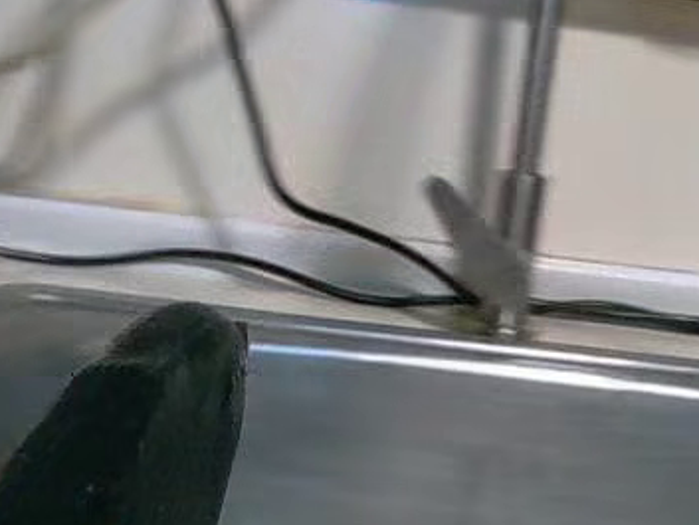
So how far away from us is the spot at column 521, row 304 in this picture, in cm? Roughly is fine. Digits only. 40
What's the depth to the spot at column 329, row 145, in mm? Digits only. 487
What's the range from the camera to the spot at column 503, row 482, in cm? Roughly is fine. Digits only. 40
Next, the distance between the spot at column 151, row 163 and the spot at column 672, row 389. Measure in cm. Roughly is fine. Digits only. 33
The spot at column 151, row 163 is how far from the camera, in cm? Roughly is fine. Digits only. 50
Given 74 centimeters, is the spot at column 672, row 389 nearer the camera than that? Yes.
